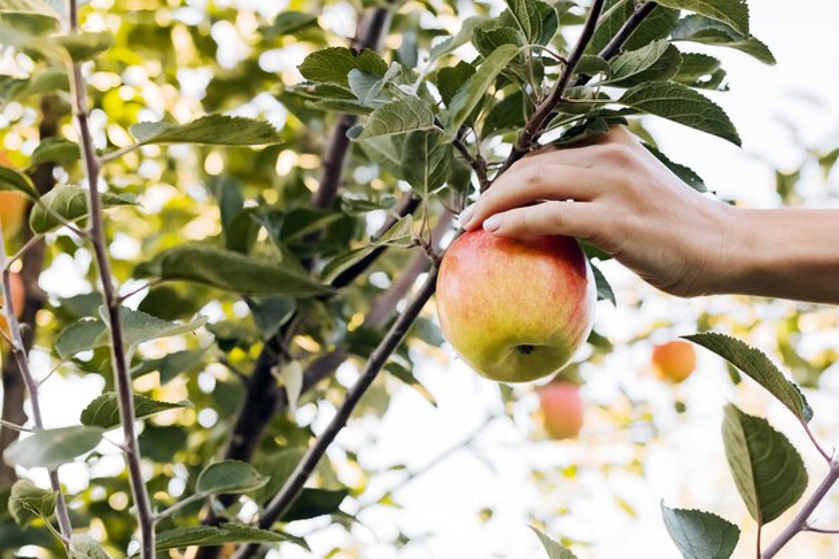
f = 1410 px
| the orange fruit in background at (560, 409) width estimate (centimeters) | 6 |
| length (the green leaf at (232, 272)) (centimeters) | 8 |
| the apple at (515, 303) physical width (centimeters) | 9 |
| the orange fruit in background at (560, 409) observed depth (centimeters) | 152 |
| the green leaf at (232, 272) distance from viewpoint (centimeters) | 65 |
